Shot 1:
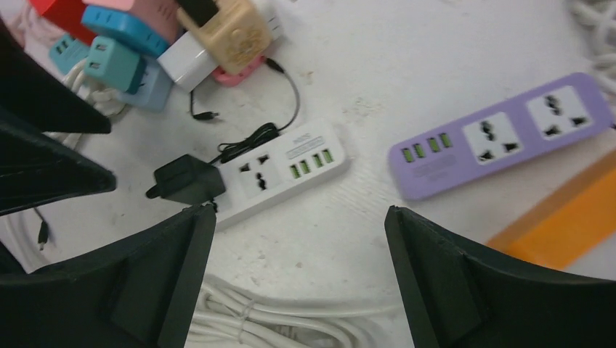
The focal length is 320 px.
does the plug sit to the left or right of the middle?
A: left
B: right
A

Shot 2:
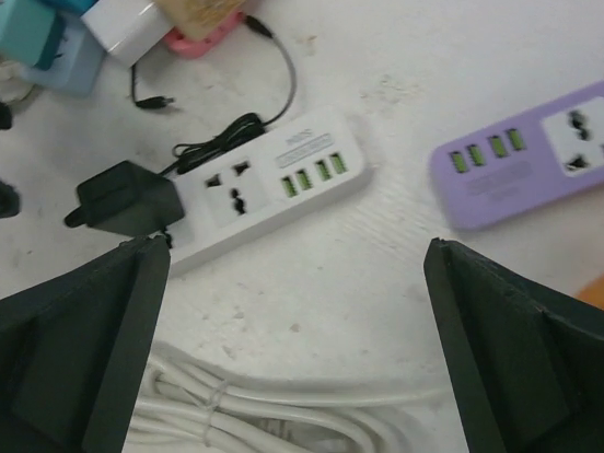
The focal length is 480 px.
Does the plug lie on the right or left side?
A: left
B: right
A

